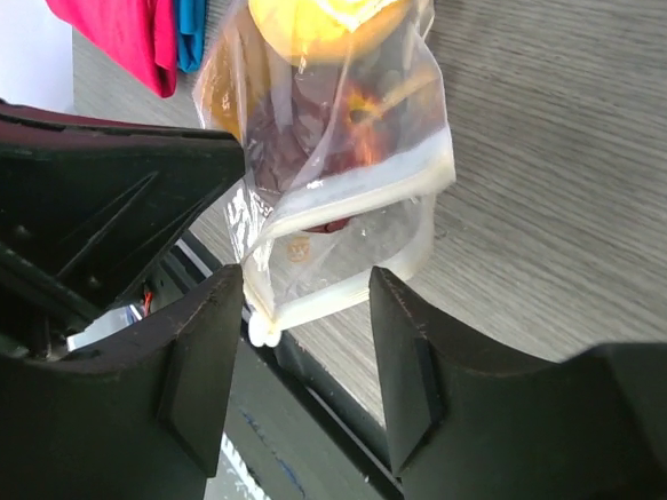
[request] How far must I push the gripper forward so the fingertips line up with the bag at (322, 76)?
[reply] 7 cm
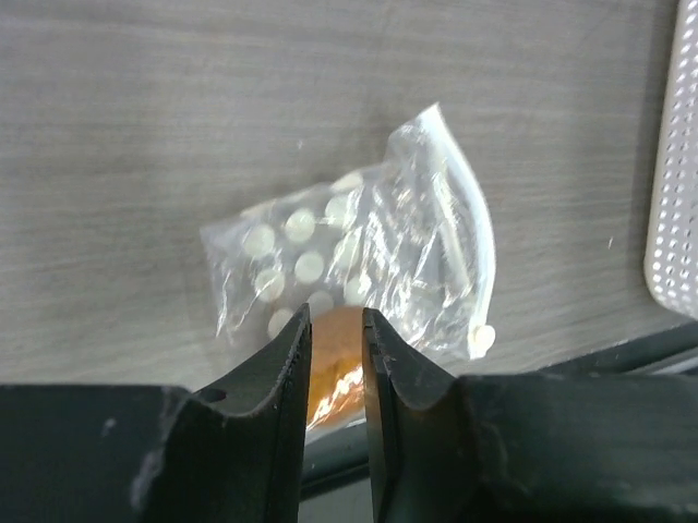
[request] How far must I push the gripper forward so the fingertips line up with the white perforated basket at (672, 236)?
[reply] 16 cm
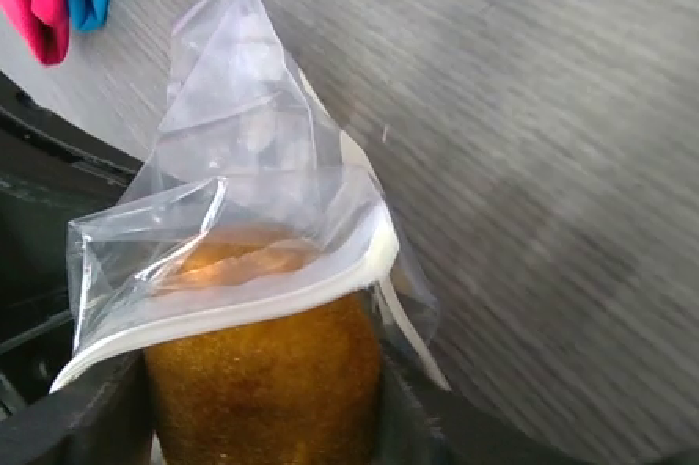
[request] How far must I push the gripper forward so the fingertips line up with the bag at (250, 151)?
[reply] 4 cm
